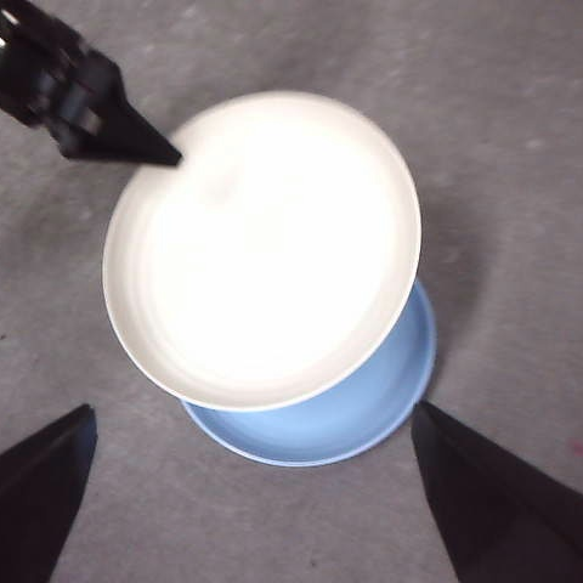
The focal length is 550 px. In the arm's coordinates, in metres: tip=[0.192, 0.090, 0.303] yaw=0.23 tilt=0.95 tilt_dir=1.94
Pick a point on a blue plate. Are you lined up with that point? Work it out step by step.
Blue plate: pixel (341, 414)
Going straight down, the gripper lands at: (334, 564)
Offset right in the picture ≈ 0.013 m
Offset up in the picture ≈ 0.096 m
Picture right, in the arm's axes = (cos(yaw), sin(yaw)) = (cos(0.23), sin(0.23)) = (0.974, 0.228)
Picture up, in the arm's axes = (-sin(yaw), cos(yaw)) = (-0.228, 0.974)
Move = offset right × picture right + offset up × picture up = 0.013 × (0.974, 0.228) + 0.096 × (-0.228, 0.974) = (-0.009, 0.096) m
New position = tip + move = (0.192, 0.090) + (-0.009, 0.096) = (0.183, 0.186) m
Distance to move = √((-0.009)² + 0.096²) = 0.096 m
Lined up (within 0.02 m)? 0.096 ≥ 0.02, so no
